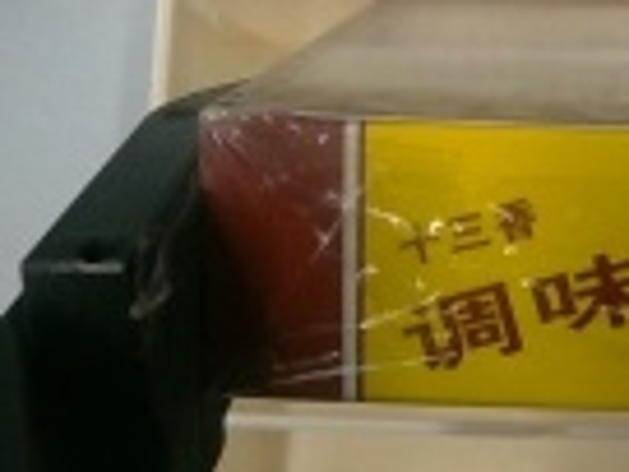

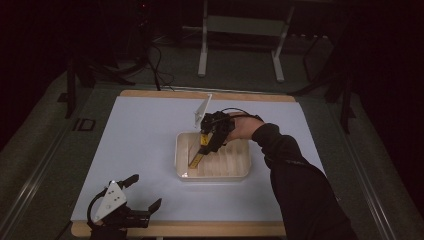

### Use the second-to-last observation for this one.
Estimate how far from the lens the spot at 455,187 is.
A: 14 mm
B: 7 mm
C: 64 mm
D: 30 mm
C: 64 mm

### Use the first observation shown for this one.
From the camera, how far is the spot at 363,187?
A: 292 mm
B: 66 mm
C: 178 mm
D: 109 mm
B: 66 mm

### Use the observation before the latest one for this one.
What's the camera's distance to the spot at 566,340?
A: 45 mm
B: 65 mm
B: 65 mm

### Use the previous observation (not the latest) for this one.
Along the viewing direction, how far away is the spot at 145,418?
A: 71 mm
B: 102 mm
A: 71 mm

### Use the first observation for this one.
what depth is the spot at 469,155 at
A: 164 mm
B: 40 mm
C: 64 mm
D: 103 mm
C: 64 mm

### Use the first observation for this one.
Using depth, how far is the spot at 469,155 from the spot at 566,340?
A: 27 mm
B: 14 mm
B: 14 mm

